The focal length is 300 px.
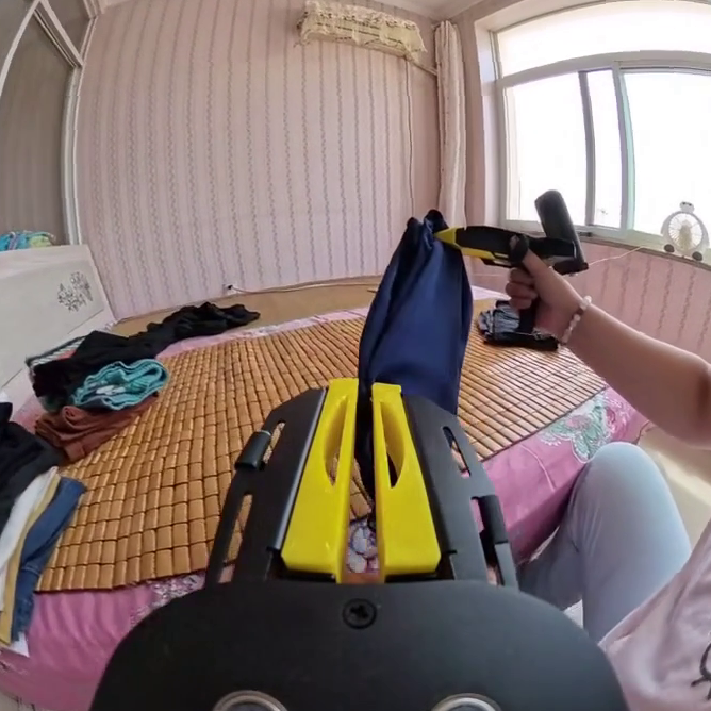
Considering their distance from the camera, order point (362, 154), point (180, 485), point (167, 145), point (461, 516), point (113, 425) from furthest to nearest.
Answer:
1. point (362, 154)
2. point (167, 145)
3. point (113, 425)
4. point (180, 485)
5. point (461, 516)

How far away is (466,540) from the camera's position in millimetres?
59

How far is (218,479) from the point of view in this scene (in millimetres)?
444

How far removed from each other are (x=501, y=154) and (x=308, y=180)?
1634 millimetres

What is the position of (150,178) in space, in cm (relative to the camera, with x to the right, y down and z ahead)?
(-128.3, -112.2, 144.5)

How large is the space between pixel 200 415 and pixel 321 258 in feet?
5.259

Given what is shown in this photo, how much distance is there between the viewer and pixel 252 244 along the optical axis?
1825 mm

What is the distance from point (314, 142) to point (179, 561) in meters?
2.197

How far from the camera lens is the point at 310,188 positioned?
1.823 metres

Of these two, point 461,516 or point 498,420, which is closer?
point 461,516

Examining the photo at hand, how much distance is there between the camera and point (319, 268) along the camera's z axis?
6.636 feet

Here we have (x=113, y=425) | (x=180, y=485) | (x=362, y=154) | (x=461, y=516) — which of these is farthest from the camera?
(x=362, y=154)

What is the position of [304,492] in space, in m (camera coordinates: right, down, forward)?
(-0.014, 0.036, 0.073)

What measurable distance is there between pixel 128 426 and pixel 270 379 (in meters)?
0.383

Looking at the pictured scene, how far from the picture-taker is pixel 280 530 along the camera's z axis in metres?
0.063

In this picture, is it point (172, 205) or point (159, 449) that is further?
point (172, 205)

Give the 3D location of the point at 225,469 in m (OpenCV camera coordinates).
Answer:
(-0.226, 0.192, 0.463)

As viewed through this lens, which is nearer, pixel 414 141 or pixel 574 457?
pixel 574 457

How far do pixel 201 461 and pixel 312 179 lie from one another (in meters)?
1.896

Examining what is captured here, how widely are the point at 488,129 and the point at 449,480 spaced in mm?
2838

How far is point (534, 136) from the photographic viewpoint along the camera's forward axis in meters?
1.788

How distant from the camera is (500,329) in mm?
965

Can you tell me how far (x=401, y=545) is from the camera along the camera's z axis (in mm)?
60
